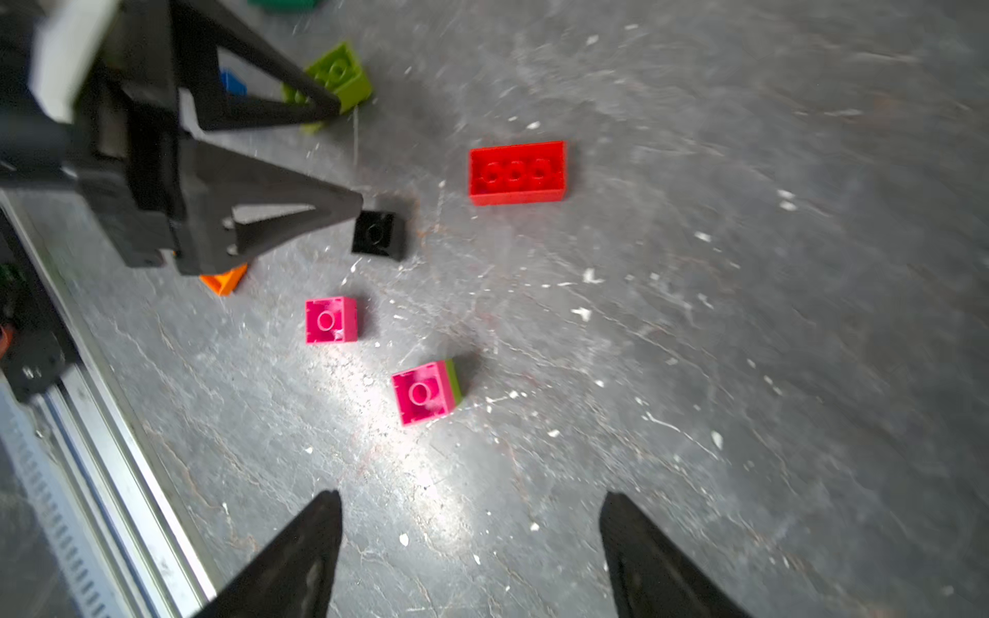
A grasp on the pink square at (331, 314) requires a jaw opening of about 3.7cm.
The z-distance from the camera to the pink square at (331, 314) is 25.3cm.
